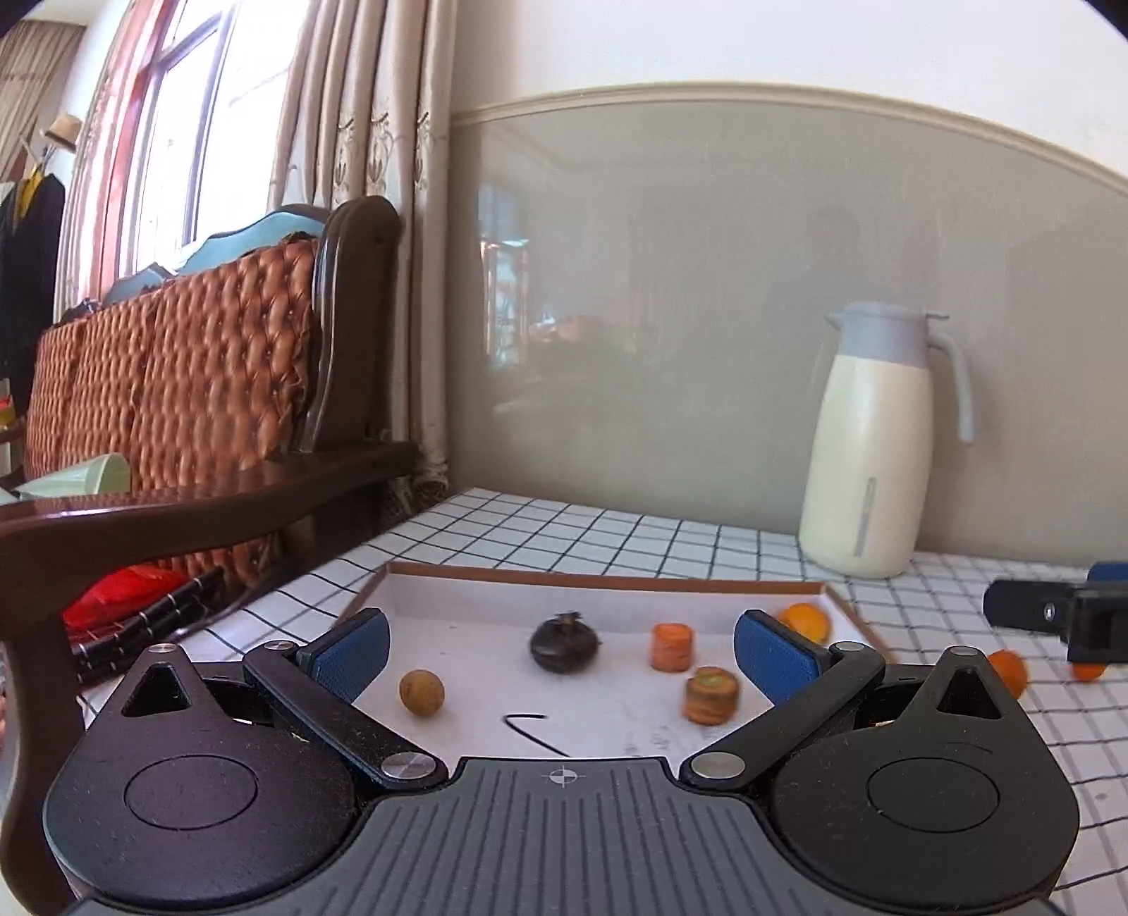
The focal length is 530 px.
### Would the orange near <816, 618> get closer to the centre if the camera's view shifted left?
no

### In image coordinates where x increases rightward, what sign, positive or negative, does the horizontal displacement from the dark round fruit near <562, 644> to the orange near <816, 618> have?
positive

